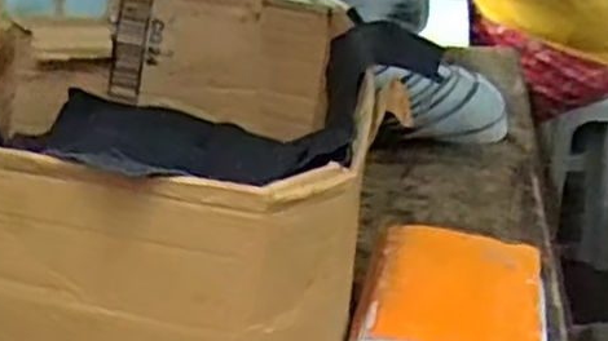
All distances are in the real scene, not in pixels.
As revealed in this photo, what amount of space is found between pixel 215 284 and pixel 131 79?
1.335 feet

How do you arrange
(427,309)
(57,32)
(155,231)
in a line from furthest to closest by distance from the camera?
(57,32) > (427,309) > (155,231)

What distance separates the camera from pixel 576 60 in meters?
1.706

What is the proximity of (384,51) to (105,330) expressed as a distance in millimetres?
365

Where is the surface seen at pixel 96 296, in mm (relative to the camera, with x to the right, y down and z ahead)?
(-134, 82, 557)

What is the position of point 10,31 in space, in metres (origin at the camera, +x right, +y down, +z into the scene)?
(-0.279, -0.133, 0.812)

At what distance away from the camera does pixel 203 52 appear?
909 millimetres

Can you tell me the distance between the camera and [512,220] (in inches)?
36.94

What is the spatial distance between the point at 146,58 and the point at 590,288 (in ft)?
4.849

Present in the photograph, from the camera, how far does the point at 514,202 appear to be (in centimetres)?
97.9

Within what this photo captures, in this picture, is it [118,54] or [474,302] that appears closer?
[474,302]

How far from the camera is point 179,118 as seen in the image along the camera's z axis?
77.3 centimetres

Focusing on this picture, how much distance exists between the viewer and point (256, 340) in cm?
56.8

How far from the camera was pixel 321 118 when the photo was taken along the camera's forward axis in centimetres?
86.5

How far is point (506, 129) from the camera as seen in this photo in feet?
3.655

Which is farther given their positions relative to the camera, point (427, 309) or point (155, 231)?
point (427, 309)

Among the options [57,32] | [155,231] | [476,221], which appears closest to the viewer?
[155,231]

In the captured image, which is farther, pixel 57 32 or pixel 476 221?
pixel 476 221

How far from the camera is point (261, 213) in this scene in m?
0.510

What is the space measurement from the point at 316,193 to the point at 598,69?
1.315 meters

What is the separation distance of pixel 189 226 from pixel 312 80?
0.378 m

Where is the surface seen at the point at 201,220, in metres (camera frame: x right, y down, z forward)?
(-0.061, 0.029, 0.516)

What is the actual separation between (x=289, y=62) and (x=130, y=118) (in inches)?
7.22
